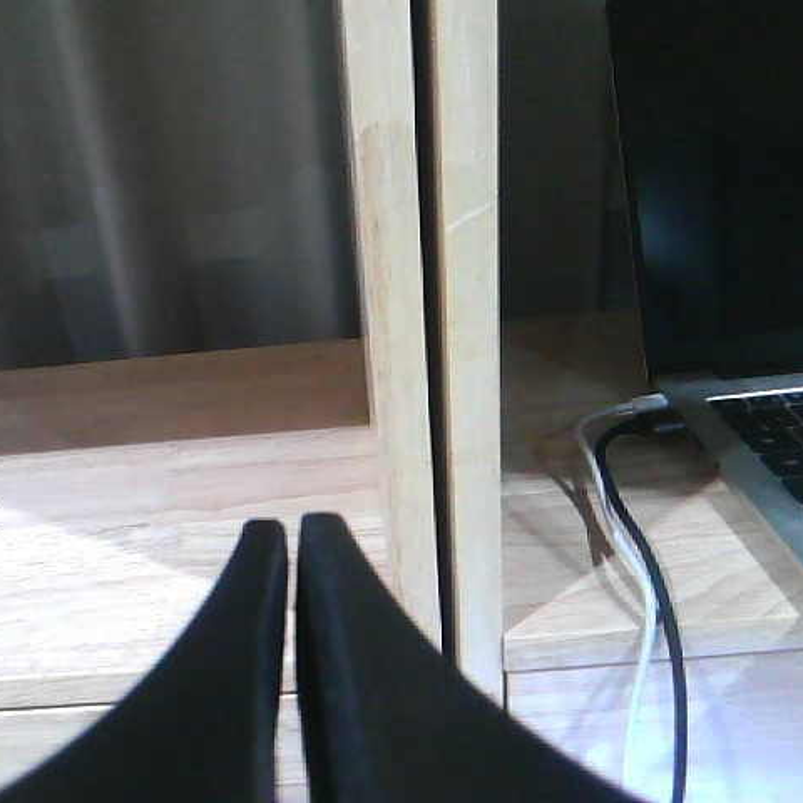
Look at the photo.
[INFO] end effector to the laptop axial (mm): 371
[INFO] hand lateral shift for the laptop (mm; positive means right): +243
[INFO] up-down alignment to the laptop, tool frame (mm; use signs: + is up): +48
